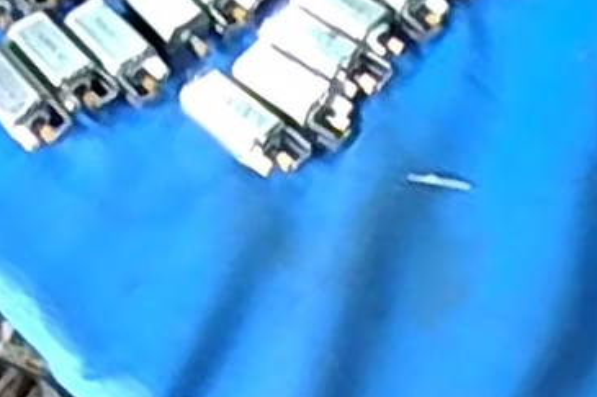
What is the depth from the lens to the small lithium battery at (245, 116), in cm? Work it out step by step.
Edge pixels: (187, 82), (296, 168)
Actual size across the line of sight ≈ 4.8 cm
Apparent size = √((296 − 187)² + (168 − 82)²) = 139 px
Focal length ≈ 1290 px
Depth = focal length × actual size ÷ apparent size = 1290 × 4.8 ÷ 139 = 44.5 cm
